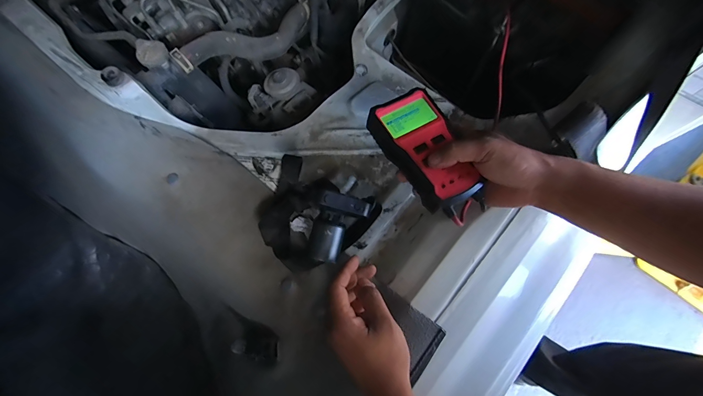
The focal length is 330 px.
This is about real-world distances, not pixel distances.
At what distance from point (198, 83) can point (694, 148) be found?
1641mm

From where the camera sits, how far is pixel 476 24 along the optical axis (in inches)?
20.53

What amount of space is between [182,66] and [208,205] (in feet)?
0.795

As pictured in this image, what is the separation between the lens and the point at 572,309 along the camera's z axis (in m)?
1.176

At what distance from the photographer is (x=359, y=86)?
538 millimetres

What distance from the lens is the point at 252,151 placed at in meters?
0.484

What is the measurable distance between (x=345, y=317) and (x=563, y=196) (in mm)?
258

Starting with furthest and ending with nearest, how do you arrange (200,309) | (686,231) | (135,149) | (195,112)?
(200,309) → (195,112) → (135,149) → (686,231)

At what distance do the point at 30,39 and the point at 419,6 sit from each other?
60.1 centimetres

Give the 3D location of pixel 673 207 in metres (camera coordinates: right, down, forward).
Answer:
(0.295, 0.008, 0.298)

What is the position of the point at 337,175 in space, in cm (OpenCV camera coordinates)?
(-2.1, -3.4, 48.5)

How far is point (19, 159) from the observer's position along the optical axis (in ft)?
2.065

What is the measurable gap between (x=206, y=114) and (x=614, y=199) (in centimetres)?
63.4

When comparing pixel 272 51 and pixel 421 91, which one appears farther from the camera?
pixel 272 51

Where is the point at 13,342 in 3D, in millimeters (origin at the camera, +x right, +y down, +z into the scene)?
(-592, 252, 571)

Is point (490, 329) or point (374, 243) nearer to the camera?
point (374, 243)

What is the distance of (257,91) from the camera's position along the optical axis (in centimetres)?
56.8

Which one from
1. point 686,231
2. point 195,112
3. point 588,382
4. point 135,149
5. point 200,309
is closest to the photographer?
point 686,231

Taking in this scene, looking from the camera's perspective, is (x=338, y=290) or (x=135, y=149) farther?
(x=135, y=149)

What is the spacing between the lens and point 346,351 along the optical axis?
1.066 ft

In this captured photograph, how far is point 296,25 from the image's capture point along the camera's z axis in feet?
1.935

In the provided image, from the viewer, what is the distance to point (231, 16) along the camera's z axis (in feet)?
1.990

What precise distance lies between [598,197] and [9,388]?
35.46 inches
